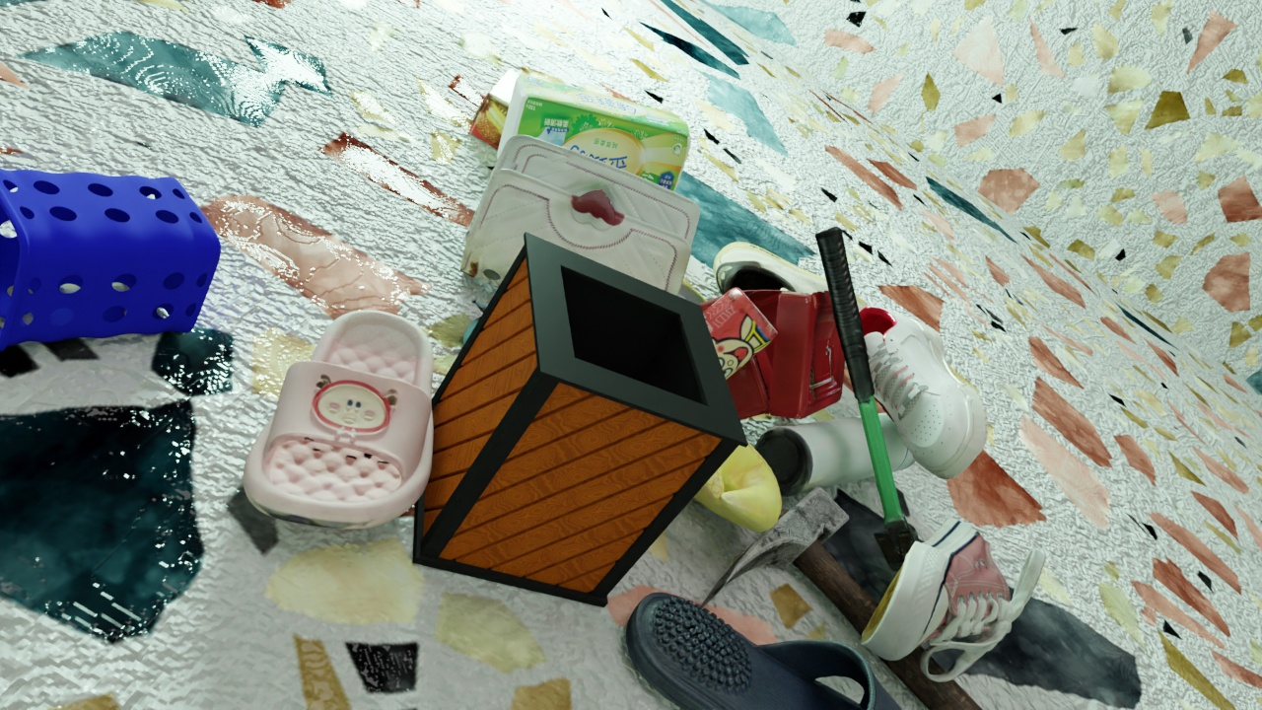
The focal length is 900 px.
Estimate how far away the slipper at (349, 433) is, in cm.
59.2
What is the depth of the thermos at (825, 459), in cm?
91.3
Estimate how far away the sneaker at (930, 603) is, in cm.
70.6
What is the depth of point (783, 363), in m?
0.85
